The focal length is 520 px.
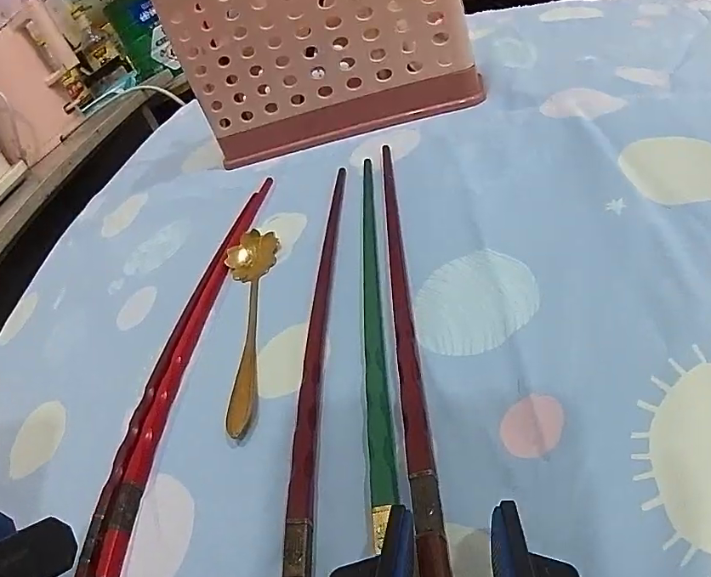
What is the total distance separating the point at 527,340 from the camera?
6.28 inches

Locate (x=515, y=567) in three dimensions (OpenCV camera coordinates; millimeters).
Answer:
(28, 50, 82)

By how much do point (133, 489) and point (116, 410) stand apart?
53 millimetres

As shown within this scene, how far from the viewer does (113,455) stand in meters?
0.199

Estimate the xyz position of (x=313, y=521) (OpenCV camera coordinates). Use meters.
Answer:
(-0.014, 0.066, 0.141)

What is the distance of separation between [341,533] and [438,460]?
35mm

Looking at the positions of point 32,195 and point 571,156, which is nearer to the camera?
point 571,156

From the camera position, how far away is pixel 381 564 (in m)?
0.089

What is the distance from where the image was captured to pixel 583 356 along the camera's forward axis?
0.147m

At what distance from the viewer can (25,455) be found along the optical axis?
0.228 meters

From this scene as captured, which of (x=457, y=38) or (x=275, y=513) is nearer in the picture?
(x=275, y=513)

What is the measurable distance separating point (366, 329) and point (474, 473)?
0.234 ft

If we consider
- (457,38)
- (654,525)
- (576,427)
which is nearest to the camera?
(654,525)

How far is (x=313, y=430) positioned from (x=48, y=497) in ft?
0.465

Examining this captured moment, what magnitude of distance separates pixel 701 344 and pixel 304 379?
0.131 metres

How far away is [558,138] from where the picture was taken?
240mm

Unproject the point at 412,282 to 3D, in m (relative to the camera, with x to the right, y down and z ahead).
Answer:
(0.021, -0.002, 0.200)

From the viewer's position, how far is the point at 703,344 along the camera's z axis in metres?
0.132

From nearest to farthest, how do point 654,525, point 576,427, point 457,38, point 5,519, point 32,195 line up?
point 654,525, point 576,427, point 5,519, point 457,38, point 32,195

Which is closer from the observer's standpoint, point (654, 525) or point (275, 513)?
point (654, 525)

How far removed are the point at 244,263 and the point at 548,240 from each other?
0.449 ft

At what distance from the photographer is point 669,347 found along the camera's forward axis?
13.6 cm

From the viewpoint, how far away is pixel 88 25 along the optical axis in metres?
0.930
